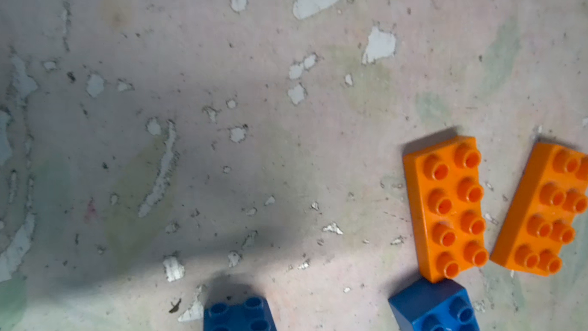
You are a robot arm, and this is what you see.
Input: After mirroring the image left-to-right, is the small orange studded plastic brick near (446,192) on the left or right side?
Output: left
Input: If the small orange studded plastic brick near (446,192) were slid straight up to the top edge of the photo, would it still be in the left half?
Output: no
